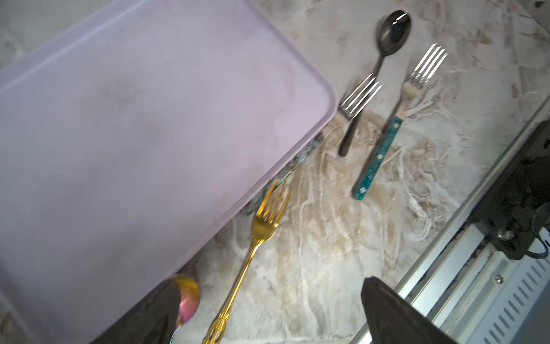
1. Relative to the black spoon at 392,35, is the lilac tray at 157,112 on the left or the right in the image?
left
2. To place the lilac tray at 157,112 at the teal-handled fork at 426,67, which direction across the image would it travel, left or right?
right
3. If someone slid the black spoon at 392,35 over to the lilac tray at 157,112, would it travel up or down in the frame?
down
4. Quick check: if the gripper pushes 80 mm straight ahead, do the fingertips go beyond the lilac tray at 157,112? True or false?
false
